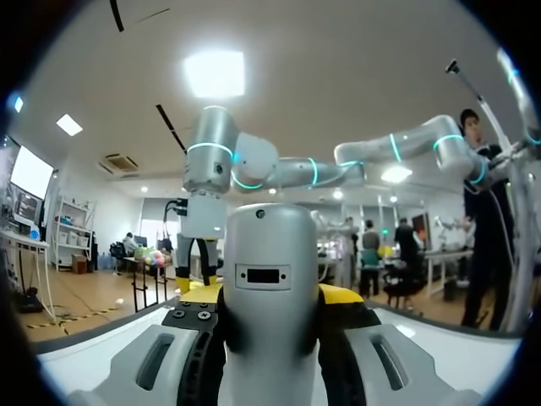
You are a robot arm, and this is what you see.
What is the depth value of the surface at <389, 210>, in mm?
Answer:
4456
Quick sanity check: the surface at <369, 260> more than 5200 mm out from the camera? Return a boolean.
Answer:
false
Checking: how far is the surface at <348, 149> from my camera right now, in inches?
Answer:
20.6
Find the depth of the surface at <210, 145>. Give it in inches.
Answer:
12.1
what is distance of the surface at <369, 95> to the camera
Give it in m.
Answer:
1.625
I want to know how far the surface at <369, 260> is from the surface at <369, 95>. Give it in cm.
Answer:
211.7
